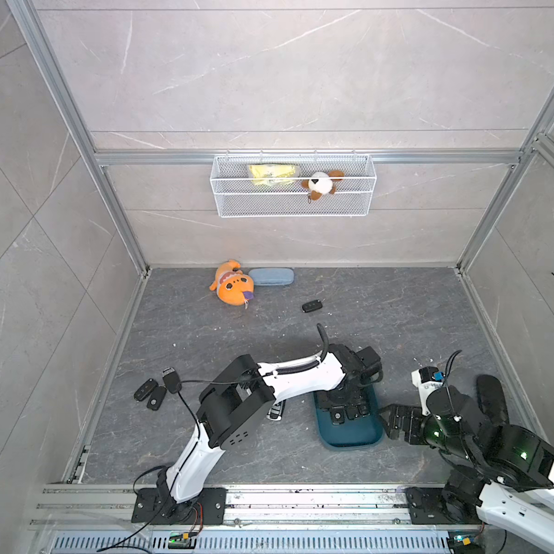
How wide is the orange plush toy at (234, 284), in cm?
16.6
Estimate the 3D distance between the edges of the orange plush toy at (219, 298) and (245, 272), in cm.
12.0
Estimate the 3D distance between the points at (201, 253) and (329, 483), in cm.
85.0
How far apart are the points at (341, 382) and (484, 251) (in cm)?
86.9
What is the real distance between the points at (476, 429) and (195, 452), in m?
0.454
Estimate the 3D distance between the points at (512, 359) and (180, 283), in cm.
110.9
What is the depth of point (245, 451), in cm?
83.0
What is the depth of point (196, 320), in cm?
108.4
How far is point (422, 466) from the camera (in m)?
0.809
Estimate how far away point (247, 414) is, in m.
0.499
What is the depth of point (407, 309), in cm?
111.0
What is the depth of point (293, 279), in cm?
117.5
